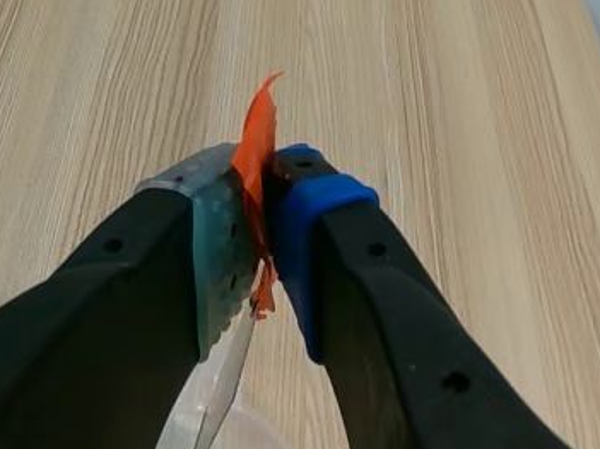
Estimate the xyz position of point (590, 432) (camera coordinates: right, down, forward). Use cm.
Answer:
(19.9, 14.3, 46.4)

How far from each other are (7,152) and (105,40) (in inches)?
4.80

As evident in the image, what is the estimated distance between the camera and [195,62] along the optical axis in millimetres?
524

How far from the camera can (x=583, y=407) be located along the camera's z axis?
1.547ft

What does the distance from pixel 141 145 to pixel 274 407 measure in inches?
7.92

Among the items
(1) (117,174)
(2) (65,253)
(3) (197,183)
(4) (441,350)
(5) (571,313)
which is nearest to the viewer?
(4) (441,350)

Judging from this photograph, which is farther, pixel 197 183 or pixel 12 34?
pixel 12 34

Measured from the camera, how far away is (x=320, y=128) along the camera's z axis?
526mm

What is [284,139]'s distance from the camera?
0.512 metres

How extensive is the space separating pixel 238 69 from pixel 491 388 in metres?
0.492

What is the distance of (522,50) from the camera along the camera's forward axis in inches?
25.19

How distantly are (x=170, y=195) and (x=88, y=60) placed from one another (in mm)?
435

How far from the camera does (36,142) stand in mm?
455

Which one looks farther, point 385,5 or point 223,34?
point 385,5

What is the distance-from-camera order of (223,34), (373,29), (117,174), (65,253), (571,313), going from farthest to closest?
(373,29), (223,34), (571,313), (117,174), (65,253)

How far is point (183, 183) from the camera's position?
107mm

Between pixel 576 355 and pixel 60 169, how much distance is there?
15.25 inches

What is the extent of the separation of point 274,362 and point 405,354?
365 mm

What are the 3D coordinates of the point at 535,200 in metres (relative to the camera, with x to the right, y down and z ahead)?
(0.197, -0.020, 0.550)

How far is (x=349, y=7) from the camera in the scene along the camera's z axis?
601mm

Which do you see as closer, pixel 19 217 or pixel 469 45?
pixel 19 217

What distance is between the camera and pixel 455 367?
0.225 feet

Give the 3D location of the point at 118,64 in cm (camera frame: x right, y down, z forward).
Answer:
(-13.7, -12.2, 50.3)
